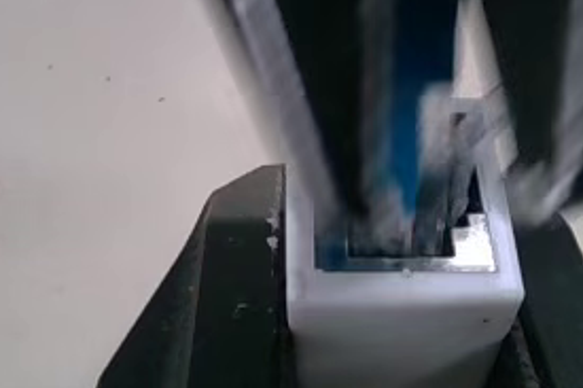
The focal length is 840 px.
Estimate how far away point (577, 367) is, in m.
0.063
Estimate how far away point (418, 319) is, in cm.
6.6
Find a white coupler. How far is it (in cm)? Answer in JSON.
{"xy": [405, 342], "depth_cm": 6.8}
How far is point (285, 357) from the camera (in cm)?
6.6
